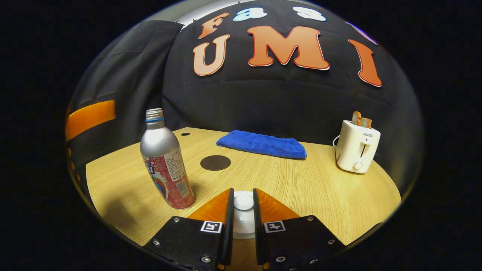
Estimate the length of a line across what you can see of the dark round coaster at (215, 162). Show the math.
Real size ≈ 9.7 cm
Edges: (200, 162), (231, 162)
Apparent size = 231 - 200 = 31 px
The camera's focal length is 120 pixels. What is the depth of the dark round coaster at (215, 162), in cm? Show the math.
Depth = focal length × real size / apparent size = 120 × 9.7 / 31 = 37.5 cm
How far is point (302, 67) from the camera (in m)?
0.37
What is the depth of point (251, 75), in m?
0.50
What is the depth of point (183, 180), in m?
0.17
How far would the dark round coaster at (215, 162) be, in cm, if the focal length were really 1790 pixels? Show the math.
Depth = focal length × real size / apparent size = 1790 × 9.7 / 31 = 560.1 cm
